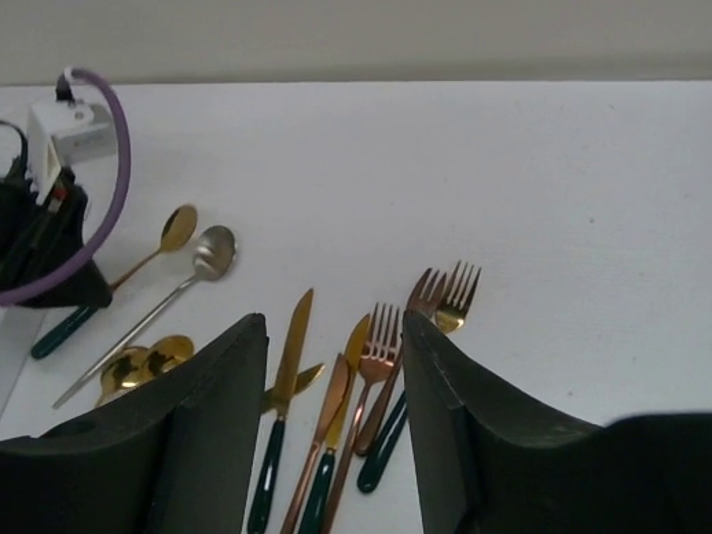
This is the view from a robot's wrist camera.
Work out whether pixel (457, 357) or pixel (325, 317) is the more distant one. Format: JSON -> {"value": "pixel (325, 317)"}
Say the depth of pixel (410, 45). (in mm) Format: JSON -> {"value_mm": 555}
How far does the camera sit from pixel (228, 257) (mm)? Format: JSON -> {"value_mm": 490}
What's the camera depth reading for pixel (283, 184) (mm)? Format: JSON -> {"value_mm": 541}
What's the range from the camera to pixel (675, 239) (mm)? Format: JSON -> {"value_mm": 445}
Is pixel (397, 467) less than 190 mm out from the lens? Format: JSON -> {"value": false}
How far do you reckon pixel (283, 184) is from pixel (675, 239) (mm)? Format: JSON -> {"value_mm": 354}
